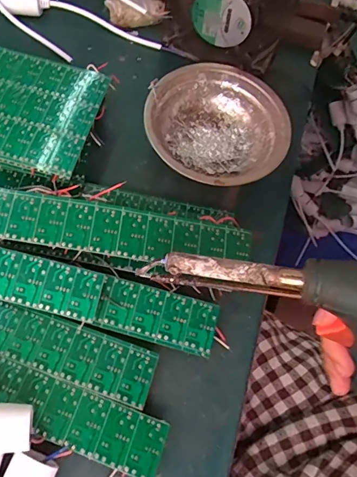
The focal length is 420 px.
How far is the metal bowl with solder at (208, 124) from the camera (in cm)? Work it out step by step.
Opposite edges: (143, 122), (291, 122)
Real size ≈ 13.7 cm
Size in pixels = 291 − 143 = 148 px
Depth = focal length × real size ÷ size in pixels = 420 × 13.7 ÷ 148 = 38.9 cm
